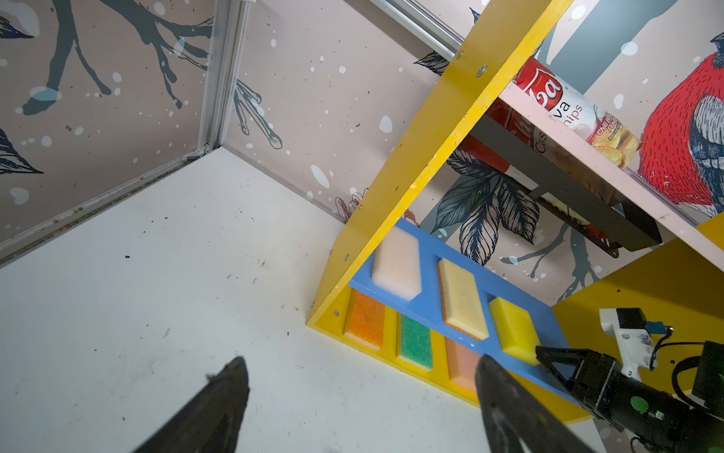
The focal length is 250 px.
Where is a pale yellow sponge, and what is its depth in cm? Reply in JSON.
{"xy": [464, 315], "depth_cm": 38.5}
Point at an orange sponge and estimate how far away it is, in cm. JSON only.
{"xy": [365, 313], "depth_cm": 46.3}
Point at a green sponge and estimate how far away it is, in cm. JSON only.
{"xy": [416, 345], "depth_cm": 47.5}
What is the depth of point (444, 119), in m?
0.26
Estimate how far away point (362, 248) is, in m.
0.32
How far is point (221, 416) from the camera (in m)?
0.08
